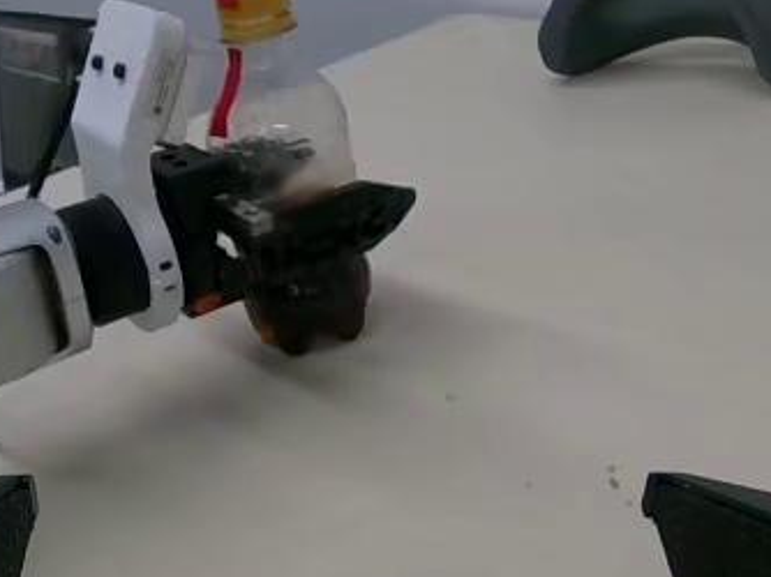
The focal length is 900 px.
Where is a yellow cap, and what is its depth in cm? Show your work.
Location: (252, 3)
Edges: (217, 16), (286, 0)
Apparent span = √((286 - 217)² + (16 - 0)²) = 71 px
True span ≈ 2.8 cm
Depth = focal length × true span / apparent span = 900 × 2.8 / 71 = 35.5 cm
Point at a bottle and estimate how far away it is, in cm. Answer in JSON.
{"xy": [278, 118], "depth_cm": 35.8}
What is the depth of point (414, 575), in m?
0.29
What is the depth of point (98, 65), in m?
0.32
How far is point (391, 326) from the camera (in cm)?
41.9
